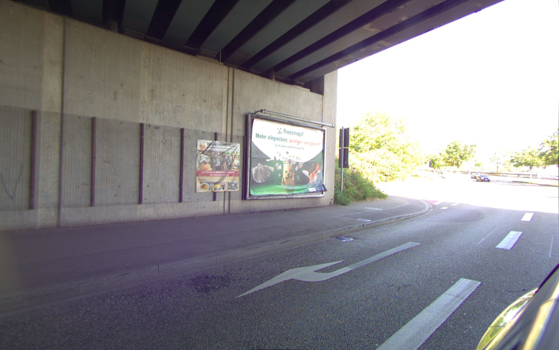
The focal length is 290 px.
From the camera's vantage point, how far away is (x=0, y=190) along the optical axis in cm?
571

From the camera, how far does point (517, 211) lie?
1264 cm

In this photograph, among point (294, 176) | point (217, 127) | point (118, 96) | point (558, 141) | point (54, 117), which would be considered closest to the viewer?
point (54, 117)

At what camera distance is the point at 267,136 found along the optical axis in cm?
993

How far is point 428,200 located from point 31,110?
1918cm

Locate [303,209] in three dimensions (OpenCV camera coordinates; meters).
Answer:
(1.01, 1.31, 10.35)

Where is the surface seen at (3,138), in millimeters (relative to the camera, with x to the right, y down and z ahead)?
(-5387, -641, 5728)

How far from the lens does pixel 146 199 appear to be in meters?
7.50

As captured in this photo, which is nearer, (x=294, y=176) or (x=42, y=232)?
(x=42, y=232)

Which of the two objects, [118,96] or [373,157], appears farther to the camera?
[373,157]

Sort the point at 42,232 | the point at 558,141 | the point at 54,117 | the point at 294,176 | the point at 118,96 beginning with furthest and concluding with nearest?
the point at 558,141 > the point at 294,176 > the point at 118,96 > the point at 54,117 > the point at 42,232

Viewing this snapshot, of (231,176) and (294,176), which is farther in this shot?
(294,176)

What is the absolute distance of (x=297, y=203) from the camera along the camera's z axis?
1103 centimetres

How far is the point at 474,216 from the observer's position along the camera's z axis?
11.1 m

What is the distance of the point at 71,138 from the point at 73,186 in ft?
3.38

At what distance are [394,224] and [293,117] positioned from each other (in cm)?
472

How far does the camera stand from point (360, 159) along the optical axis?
49039 mm

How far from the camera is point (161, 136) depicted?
772 cm

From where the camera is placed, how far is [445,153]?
60.9 meters

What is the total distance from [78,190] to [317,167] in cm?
796

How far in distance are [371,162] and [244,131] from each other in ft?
142

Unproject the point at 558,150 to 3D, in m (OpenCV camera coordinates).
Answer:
(43.41, -3.18, 44.33)

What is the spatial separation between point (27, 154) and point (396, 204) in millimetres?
12928
